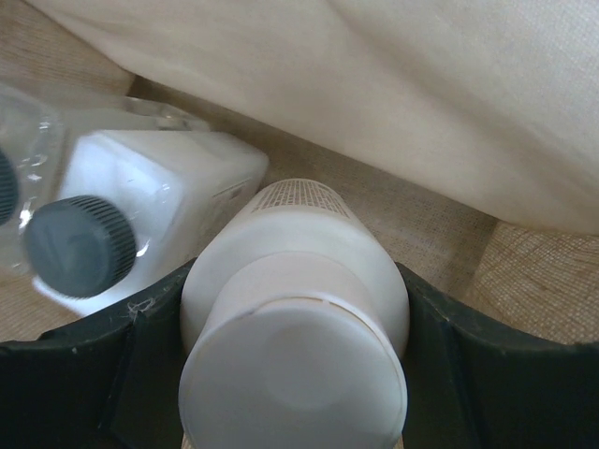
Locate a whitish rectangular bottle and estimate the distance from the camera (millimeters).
(159, 201), 133 mm

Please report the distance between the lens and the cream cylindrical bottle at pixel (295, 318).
It's roughly 72 mm from the lens.

